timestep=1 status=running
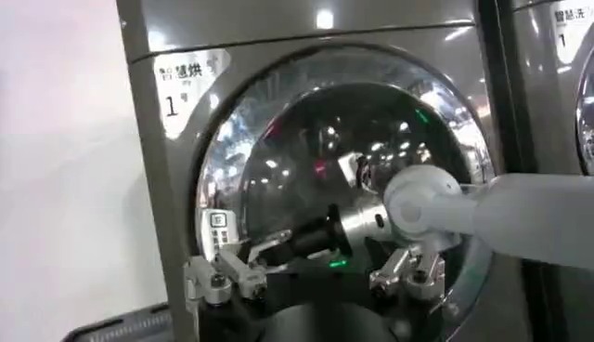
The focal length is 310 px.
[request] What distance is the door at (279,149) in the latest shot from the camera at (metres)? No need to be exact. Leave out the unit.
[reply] 0.52
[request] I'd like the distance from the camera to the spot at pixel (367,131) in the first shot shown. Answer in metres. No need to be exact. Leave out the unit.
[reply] 0.56
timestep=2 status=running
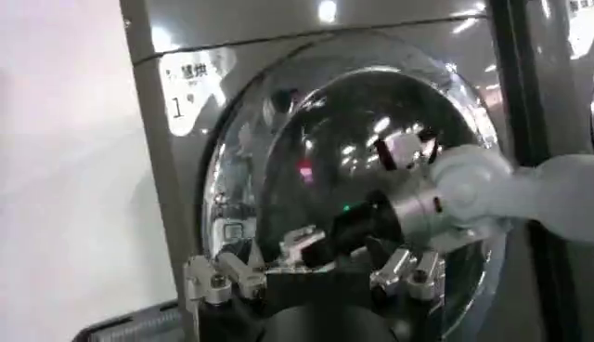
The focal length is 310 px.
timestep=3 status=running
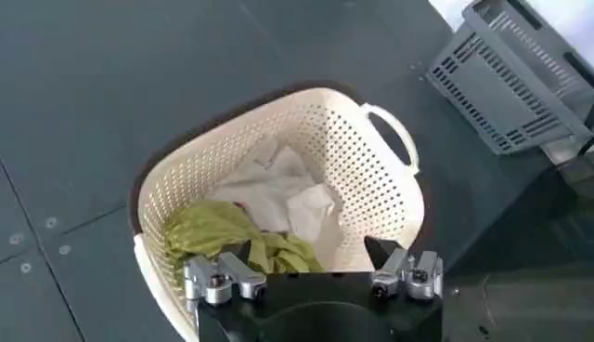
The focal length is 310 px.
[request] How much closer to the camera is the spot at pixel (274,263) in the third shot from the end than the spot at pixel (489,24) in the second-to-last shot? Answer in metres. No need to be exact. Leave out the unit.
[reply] 0.20
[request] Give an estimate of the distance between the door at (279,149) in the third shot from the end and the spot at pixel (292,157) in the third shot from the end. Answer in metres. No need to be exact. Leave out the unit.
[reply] 0.03
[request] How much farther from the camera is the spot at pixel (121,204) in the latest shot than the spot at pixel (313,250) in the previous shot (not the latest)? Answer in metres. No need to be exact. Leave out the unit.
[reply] 0.25
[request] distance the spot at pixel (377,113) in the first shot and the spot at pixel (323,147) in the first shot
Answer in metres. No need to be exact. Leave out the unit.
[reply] 0.12
